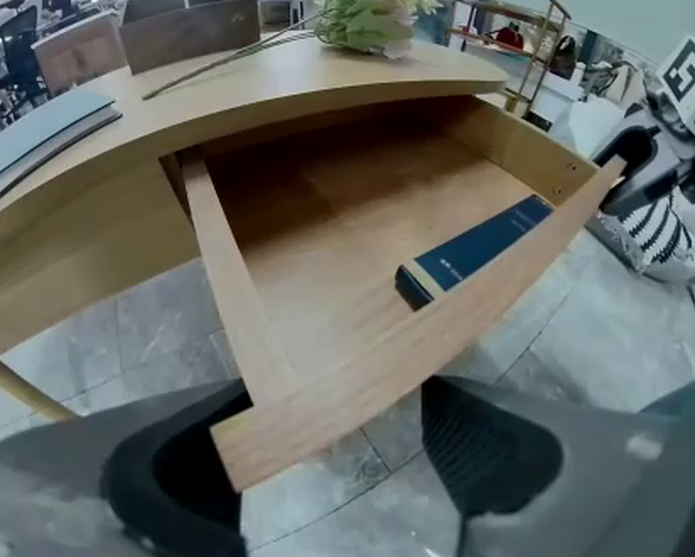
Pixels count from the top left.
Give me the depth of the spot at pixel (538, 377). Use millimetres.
I'd estimate 472 mm.

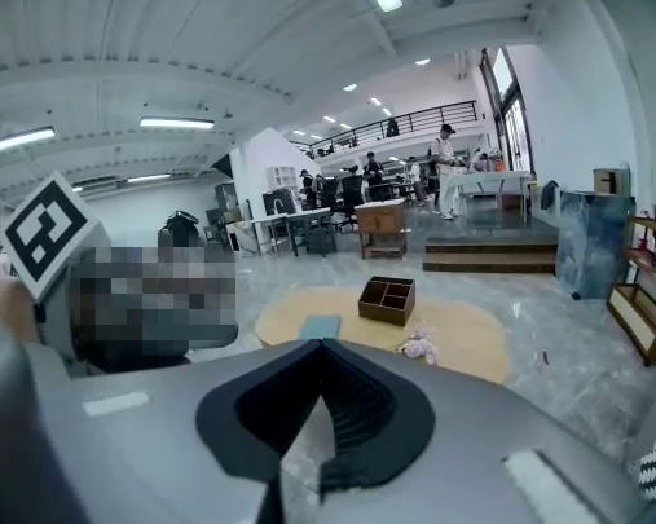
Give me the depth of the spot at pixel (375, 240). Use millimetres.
I'd estimate 2836 mm.

